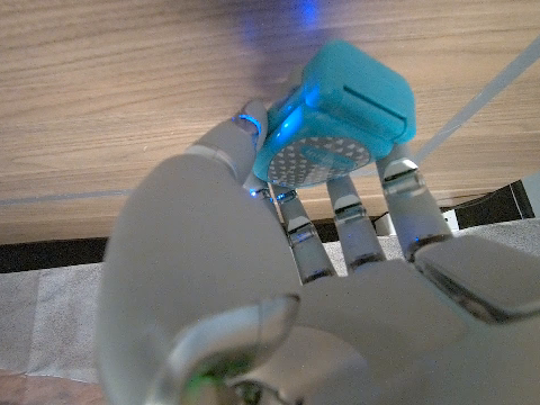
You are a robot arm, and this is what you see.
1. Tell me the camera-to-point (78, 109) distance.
Roughly 20.0 cm.
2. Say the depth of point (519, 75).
Roughly 21.4 cm.
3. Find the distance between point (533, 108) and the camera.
Roughly 25.5 cm.
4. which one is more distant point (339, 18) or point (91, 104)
Point (91, 104).
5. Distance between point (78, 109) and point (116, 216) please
Roughly 29.8 cm.
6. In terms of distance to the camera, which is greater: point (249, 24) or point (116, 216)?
Point (116, 216).
